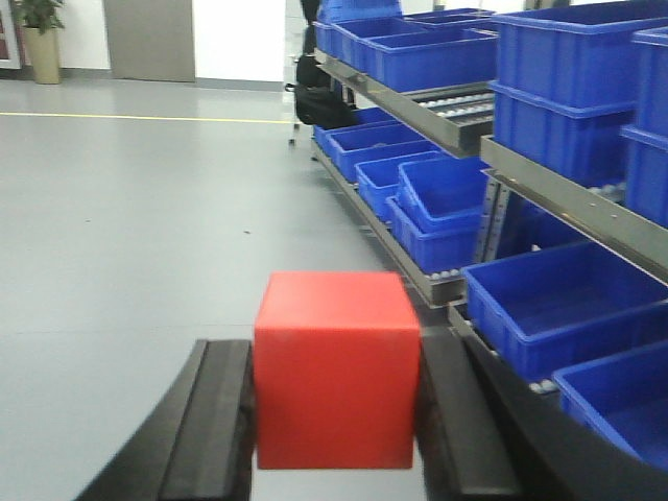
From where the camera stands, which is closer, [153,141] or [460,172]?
[460,172]

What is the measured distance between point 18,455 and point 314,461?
144.9 centimetres

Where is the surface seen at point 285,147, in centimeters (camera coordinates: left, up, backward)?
(35.2, 64.2, -379.2)

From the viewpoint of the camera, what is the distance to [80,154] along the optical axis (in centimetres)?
331.8

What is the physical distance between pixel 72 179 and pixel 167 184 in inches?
20.61

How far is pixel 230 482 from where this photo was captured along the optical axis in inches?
3.06

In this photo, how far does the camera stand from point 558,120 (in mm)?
1109

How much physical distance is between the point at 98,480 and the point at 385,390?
0.180 ft

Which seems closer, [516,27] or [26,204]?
[516,27]

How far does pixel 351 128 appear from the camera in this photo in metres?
2.832

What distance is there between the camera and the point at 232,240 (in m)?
2.378

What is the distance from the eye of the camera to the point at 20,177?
289.2 cm

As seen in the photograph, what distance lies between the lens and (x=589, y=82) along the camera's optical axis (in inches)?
40.61

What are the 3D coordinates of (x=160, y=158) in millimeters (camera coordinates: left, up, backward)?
(1122, 500, -3366)

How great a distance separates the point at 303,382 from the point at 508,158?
1.289m

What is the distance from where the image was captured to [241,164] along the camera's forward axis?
337.8 cm

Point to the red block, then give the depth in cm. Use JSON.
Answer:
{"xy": [336, 370], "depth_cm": 10.4}

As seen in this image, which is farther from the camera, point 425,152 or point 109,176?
point 109,176
